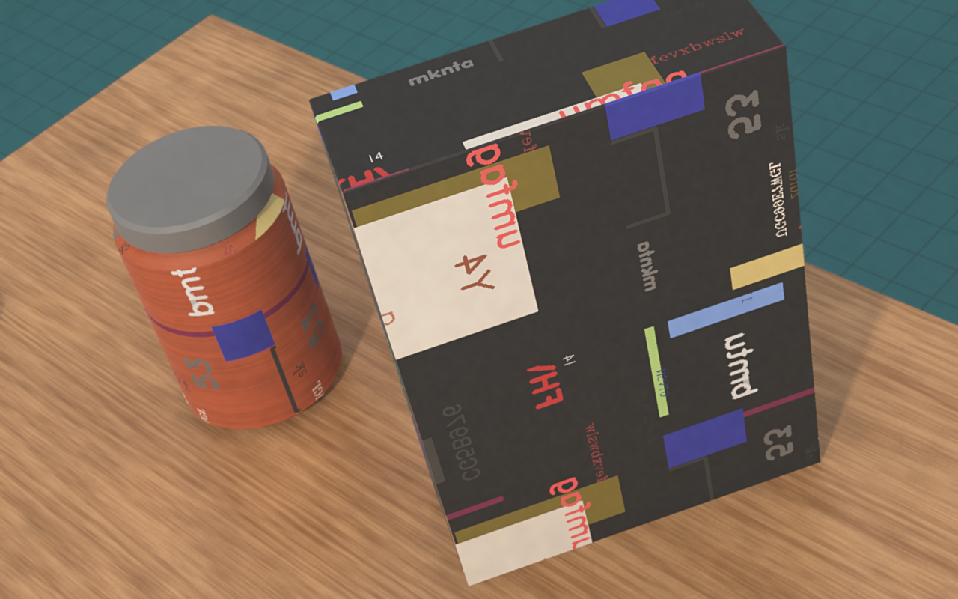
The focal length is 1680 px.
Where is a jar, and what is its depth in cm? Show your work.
Position in the image: (224, 275)
Edges: (166, 135), (287, 418)
Apparent size = √((287 - 166)² + (418 - 135)²) = 308 px
Real size ≈ 14.3 cm
Depth = focal length · real size / apparent size = 1680 · 14.3 / 308 = 78.0 cm
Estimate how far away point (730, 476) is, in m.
0.703
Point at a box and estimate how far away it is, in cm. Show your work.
Position in the image: (587, 269)
Edges: (387, 342), (798, 209)
Apparent size = √((798 - 387)² + (342 - 209)²) = 432 px
Real size ≈ 15.9 cm
Depth = focal length · real size / apparent size = 1680 · 15.9 / 432 = 61.8 cm
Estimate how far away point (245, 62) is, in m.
1.028
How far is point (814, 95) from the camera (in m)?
2.342
